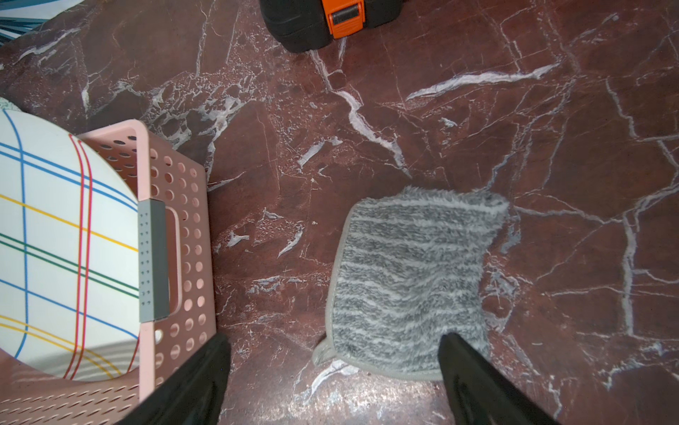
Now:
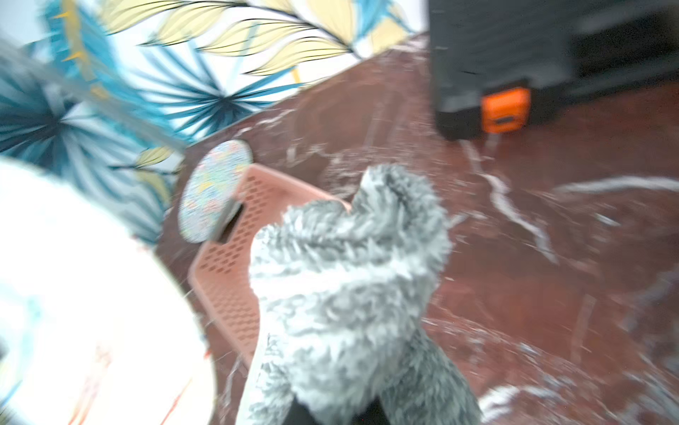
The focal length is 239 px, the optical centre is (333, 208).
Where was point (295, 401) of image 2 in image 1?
moved
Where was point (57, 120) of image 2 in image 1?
hidden
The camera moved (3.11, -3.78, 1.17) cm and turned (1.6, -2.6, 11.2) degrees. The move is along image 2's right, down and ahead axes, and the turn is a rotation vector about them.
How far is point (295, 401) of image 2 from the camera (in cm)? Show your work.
Match in image 1: it moved, so can't triangulate
Depth ~ 6.4 cm
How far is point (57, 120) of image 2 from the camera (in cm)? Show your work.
Match in image 1: hidden, so can't triangulate
Depth ~ 48.8 cm
